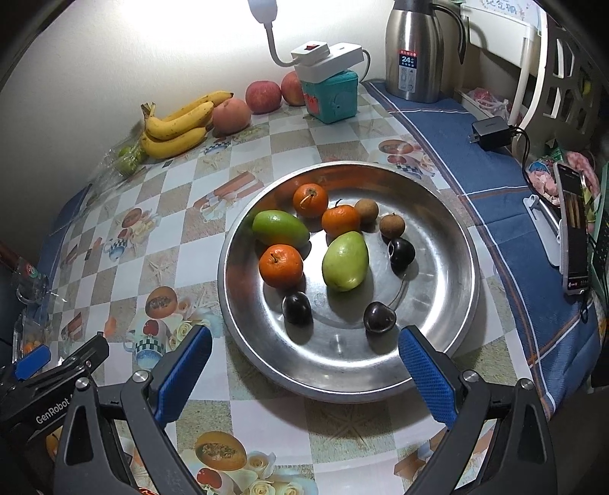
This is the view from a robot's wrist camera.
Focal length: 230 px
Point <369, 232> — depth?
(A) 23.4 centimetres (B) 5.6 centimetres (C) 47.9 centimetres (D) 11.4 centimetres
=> A
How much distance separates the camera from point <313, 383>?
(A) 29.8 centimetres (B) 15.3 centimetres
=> B
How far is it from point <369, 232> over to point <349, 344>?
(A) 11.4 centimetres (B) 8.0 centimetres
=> A
